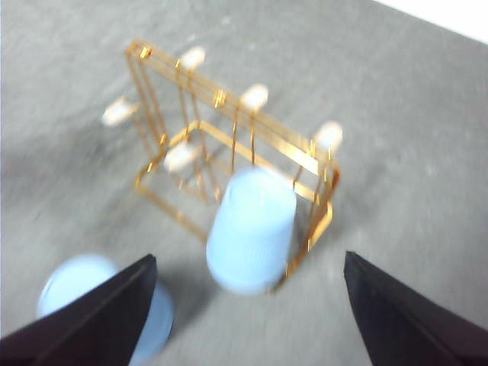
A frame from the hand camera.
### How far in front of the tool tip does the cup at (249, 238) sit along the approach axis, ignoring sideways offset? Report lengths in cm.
12.2 centimetres

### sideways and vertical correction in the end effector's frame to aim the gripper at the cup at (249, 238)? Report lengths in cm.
0.1 centimetres left, then 6.1 centimetres down

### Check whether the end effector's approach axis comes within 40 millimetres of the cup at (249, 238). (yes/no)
no

